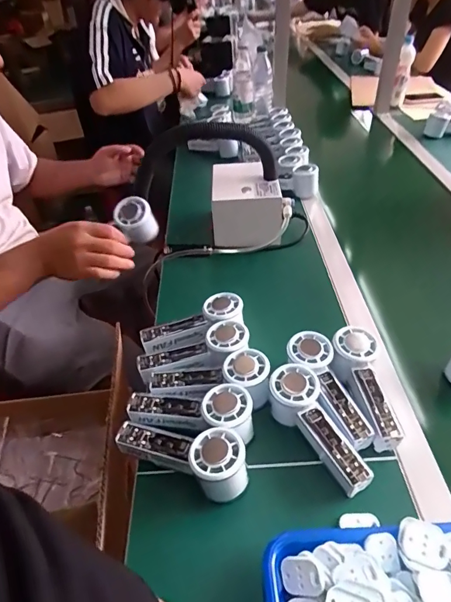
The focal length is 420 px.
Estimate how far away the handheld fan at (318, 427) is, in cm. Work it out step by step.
Opposite edges: (278, 367), (353, 497)
Physical size ≈ 17.4 cm
Size in the image = √((353 − 278)² + (497 − 367)²) = 150 px
Distance = focal length × physical size / size in the image = 420 × 17.4 / 150 = 48.7 cm
